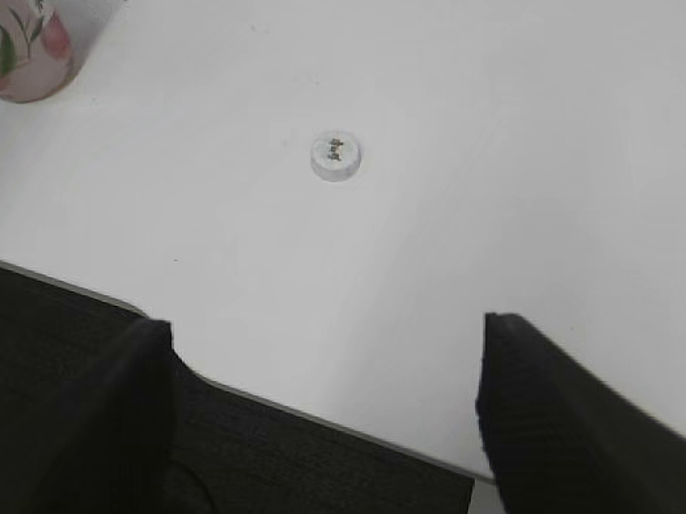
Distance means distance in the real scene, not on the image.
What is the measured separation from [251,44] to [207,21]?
37 millimetres

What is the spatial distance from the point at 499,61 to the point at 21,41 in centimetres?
29.4

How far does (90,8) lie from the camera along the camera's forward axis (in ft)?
1.45

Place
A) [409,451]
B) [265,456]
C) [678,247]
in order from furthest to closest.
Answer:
1. [265,456]
2. [678,247]
3. [409,451]

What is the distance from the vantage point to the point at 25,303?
111.5 centimetres

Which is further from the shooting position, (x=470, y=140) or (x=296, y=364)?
(x=470, y=140)

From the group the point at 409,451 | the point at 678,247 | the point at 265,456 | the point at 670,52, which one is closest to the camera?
the point at 409,451

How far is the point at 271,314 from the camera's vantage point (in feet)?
1.15

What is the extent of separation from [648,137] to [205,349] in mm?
287

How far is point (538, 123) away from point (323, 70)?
14.0 cm

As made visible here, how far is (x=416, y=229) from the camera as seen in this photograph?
36.9 cm

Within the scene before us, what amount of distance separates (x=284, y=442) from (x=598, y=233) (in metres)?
0.76

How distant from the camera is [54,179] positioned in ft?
1.26

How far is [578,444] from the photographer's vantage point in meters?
0.08

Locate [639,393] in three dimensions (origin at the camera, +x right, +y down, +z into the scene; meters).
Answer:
(0.148, 0.068, 0.331)

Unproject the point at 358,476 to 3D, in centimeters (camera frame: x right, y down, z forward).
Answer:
(2.3, 33.3, 100.1)

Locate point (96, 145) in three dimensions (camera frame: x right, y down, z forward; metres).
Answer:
(-0.151, -0.069, 0.395)

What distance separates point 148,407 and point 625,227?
0.33m

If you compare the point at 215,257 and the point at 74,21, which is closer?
the point at 215,257

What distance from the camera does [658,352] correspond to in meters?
0.34

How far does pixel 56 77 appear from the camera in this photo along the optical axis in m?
0.41

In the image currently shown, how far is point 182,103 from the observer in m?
0.41

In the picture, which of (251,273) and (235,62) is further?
(235,62)
